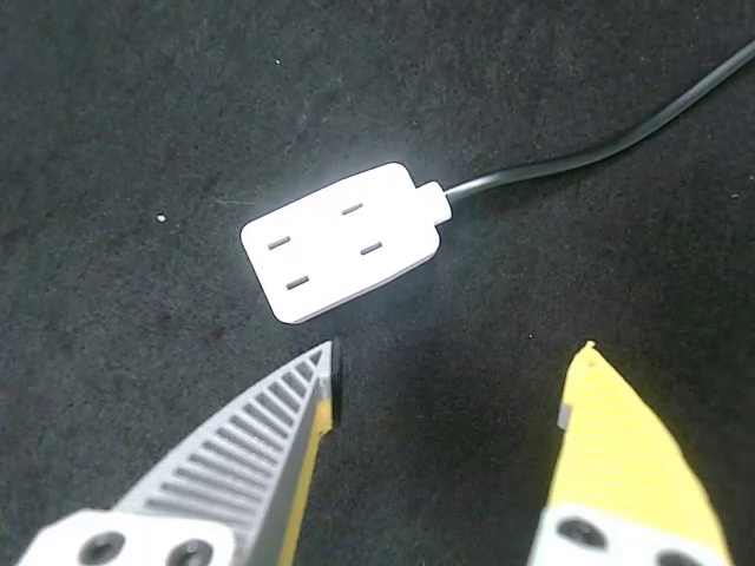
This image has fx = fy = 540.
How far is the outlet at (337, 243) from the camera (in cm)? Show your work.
Physical span ≈ 5.7 cm
Opposite edges: (259, 280), (445, 193)
Span in pixels = √((445 − 259)² + (280 − 193)²) = 205 px
Distance = focal length × physical span / span in pixels = 540 × 5.7 / 205 = 15.0 cm
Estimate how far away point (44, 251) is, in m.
0.163
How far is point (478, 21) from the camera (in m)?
0.166
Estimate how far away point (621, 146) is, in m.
0.163
